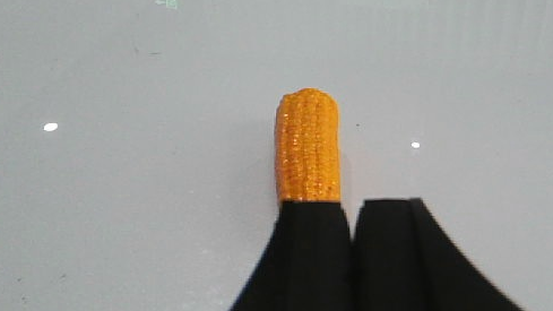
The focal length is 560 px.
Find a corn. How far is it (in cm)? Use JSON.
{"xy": [308, 146], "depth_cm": 35.2}
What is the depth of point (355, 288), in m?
0.091
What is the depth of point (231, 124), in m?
0.445
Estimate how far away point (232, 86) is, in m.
0.499
